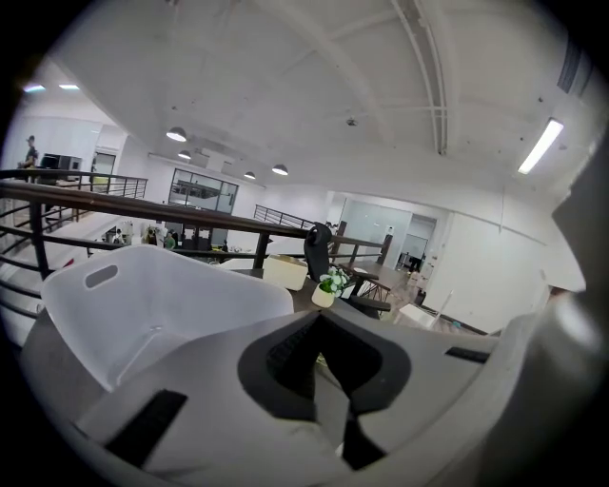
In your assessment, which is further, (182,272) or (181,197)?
(181,197)

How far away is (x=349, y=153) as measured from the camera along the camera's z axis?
11.504 ft

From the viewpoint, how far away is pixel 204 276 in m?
0.245

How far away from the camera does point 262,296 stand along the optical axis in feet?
0.869

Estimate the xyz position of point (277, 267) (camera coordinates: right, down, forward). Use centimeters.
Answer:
(-16.8, 13.1, 66.2)

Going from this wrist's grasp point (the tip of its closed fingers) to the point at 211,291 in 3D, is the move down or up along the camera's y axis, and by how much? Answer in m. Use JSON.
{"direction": "down", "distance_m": 0.053}

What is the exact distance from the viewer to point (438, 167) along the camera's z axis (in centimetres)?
238.0

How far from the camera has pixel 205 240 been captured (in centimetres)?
477.2

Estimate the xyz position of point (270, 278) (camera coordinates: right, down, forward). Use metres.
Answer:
(-0.200, 0.182, 0.656)

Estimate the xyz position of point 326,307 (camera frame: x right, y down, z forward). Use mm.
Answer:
(66, 317, 632)

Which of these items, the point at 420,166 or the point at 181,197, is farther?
the point at 181,197

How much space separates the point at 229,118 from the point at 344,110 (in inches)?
113.57

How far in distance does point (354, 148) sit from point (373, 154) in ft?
1.799

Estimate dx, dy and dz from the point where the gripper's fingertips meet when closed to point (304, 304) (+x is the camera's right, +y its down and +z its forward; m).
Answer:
(-0.047, 0.233, 0.492)

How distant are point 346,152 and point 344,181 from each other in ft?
2.698

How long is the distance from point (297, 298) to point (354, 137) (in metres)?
3.788

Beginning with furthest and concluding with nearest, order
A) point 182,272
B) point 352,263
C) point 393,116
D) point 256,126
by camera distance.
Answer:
point 256,126, point 393,116, point 352,263, point 182,272

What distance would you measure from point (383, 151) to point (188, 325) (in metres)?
4.227

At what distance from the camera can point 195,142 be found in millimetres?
3490

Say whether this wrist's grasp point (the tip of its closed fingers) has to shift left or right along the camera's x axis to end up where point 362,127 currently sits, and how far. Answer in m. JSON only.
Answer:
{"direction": "right", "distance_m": 1.071}

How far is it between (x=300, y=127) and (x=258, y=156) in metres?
2.490

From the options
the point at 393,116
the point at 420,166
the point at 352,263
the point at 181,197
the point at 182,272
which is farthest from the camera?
the point at 181,197

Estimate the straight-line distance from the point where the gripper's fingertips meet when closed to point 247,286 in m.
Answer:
0.207

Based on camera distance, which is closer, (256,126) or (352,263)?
(352,263)

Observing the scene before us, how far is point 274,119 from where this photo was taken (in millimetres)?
2791

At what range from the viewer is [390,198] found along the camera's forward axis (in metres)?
3.115

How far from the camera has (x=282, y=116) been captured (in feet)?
8.754
